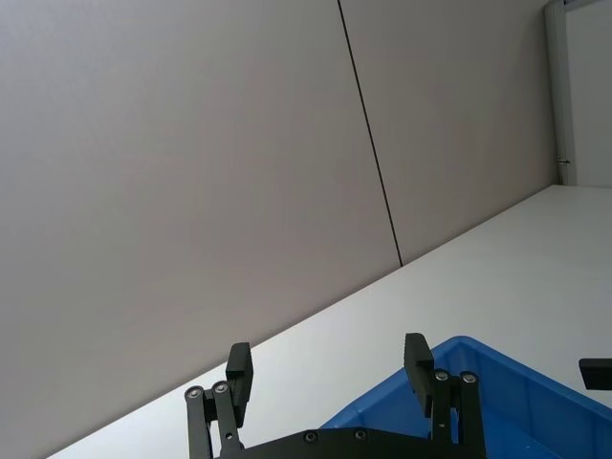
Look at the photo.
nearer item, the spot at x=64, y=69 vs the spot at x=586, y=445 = The spot at x=586, y=445
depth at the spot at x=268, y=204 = 52.4 cm
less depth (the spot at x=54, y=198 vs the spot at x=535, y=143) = The spot at x=54, y=198
